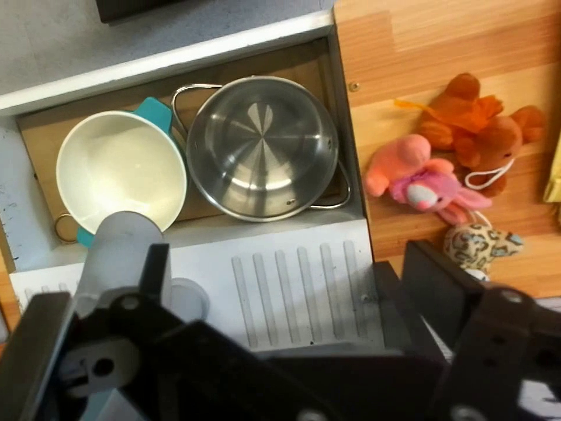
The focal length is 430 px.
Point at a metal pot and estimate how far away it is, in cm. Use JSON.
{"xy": [261, 139], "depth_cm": 39.2}
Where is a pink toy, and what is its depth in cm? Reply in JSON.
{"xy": [430, 190], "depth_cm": 28.8}
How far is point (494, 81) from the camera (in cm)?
29.7
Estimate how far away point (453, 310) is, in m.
0.129
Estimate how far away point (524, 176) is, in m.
0.301
